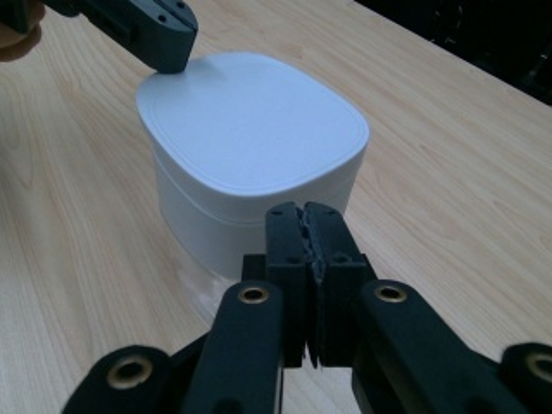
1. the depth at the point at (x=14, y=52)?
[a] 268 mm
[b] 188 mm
b
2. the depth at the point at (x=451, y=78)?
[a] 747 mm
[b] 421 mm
b
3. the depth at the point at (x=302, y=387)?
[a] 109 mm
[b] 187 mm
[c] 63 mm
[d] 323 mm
b
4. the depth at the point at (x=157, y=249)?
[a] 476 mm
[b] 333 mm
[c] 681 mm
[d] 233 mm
d
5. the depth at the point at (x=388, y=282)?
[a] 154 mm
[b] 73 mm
b
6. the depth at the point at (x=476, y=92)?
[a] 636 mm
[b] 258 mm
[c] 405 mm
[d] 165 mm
c
